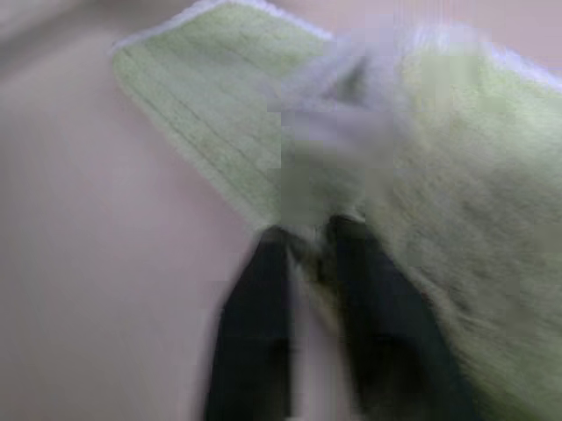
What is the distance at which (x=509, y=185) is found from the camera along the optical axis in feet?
0.336

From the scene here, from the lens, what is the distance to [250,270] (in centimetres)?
7.4

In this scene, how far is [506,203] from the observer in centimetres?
9.9

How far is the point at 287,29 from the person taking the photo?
20.8cm

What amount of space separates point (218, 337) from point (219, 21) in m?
0.218

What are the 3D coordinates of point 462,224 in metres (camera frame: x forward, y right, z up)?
(0.096, 0.051, -0.004)

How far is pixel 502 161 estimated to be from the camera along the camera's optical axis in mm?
108

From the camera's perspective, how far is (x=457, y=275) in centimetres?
8.7

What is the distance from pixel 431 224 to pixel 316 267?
3.6cm

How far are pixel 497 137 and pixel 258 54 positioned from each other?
0.132 m

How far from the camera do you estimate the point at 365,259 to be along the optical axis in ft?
0.237

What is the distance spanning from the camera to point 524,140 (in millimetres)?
112

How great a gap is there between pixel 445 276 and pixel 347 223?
30mm

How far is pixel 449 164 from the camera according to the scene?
4.21 inches

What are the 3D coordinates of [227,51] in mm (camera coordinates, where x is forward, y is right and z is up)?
(202, -30, 93)

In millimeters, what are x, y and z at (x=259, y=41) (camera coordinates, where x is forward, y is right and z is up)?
(203, -11, 99)
